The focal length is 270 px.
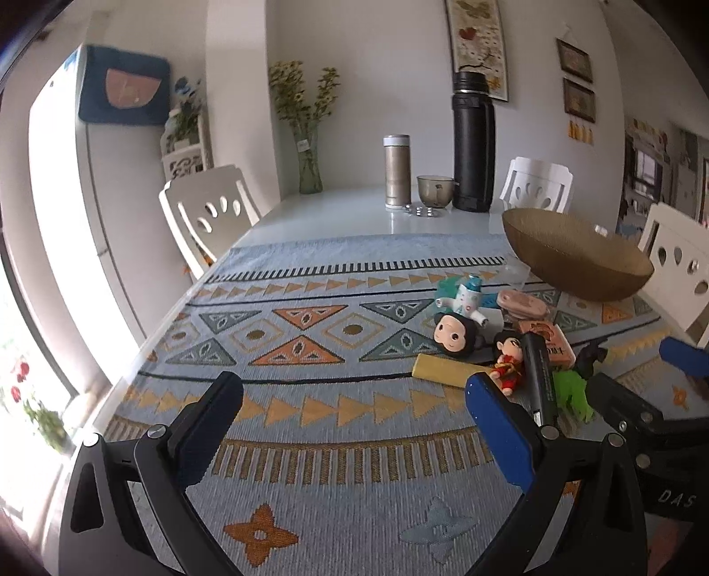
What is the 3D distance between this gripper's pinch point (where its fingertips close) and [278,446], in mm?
86

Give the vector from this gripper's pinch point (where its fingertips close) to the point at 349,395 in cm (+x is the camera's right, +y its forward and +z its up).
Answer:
(-0.1, 6.4, -4.0)

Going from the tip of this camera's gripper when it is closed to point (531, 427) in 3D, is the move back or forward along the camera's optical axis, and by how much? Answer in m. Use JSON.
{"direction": "back", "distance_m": 0.067}

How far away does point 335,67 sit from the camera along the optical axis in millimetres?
764

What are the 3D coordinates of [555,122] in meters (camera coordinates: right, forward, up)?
(0.967, 0.816, 0.821)

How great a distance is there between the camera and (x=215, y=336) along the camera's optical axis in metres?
0.26

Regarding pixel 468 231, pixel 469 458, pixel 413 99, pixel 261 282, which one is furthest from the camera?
pixel 413 99

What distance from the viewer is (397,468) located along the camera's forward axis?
0.14 metres

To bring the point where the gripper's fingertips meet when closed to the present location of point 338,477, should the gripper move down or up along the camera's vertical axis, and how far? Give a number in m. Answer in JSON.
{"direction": "down", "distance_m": 0.075}

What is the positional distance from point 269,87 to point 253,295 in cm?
79.8

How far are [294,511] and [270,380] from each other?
113mm

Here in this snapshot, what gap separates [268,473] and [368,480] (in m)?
0.06

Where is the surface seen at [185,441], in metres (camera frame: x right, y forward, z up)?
(-0.048, 0.060, -0.043)

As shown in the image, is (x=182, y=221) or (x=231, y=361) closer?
(x=231, y=361)

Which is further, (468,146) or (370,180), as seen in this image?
(370,180)

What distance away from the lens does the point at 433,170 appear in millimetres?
989

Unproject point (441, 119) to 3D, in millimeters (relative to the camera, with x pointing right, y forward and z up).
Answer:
(356, 876, 699)

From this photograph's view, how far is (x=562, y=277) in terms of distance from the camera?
24.5 centimetres

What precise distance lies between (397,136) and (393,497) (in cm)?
69.5

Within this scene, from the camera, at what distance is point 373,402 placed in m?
0.19

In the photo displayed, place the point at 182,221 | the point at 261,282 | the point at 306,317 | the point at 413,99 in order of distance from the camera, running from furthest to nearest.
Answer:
the point at 413,99
the point at 182,221
the point at 261,282
the point at 306,317

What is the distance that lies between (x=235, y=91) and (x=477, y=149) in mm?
796

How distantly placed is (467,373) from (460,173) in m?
0.60

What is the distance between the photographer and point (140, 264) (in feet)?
2.63

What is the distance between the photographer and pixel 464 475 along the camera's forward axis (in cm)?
12.9

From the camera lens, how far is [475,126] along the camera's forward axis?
518 millimetres

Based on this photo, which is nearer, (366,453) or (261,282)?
(366,453)
